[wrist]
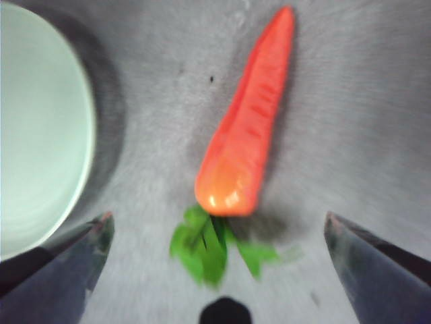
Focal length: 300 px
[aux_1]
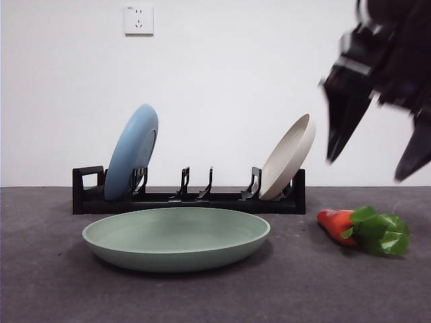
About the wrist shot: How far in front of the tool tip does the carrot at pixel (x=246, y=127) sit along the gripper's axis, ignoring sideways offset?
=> 6.9 centimeters.
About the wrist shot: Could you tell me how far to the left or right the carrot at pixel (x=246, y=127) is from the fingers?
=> Right: 1.6 centimeters.
